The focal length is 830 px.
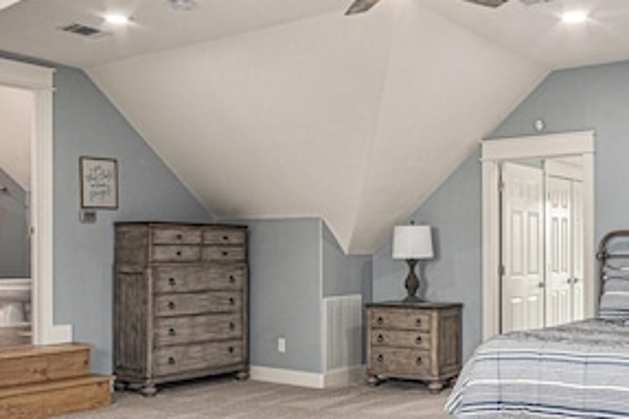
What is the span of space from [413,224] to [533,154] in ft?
4.04

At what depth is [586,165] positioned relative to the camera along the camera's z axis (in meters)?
6.31

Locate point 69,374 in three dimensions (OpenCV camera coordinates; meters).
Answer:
(-1.74, 1.18, 6.19)

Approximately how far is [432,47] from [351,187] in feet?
4.74

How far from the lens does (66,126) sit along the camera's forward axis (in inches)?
265

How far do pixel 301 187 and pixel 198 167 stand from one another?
1.00 m

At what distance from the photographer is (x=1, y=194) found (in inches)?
377

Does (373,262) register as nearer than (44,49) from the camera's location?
No

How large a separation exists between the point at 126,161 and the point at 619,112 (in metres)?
4.01

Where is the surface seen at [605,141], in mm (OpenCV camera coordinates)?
(2255, -526, 6234)

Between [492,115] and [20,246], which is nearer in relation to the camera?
[492,115]

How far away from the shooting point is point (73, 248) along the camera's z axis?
669cm

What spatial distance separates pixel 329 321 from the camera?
272 inches

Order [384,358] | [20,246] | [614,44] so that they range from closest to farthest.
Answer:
[614,44] < [384,358] < [20,246]

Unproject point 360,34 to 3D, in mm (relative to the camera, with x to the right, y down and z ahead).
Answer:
(302, -1115, 5312)

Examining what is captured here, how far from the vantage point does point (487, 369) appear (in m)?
4.28

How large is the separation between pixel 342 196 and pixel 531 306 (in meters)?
2.09

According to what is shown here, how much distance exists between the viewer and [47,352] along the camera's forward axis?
6064 mm

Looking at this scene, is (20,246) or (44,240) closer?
(44,240)

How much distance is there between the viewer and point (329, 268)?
7007mm

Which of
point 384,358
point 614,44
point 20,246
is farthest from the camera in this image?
point 20,246

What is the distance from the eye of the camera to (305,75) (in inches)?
229

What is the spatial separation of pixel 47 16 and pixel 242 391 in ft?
10.3
